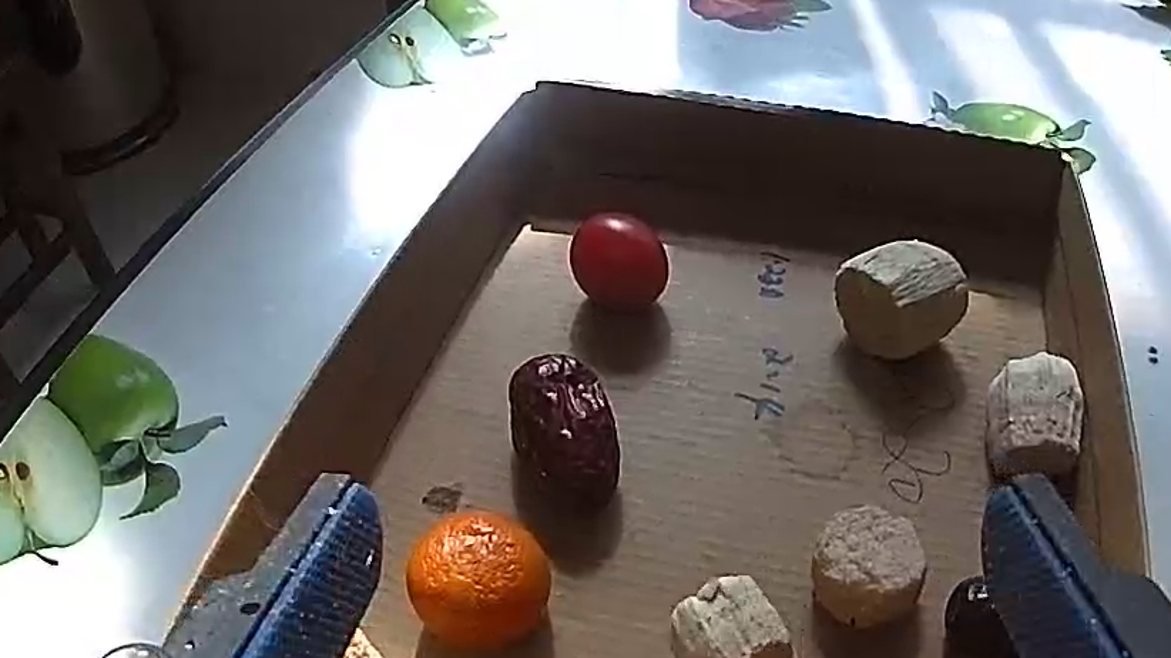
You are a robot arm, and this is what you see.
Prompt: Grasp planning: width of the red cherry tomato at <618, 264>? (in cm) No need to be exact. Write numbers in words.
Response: three centimetres

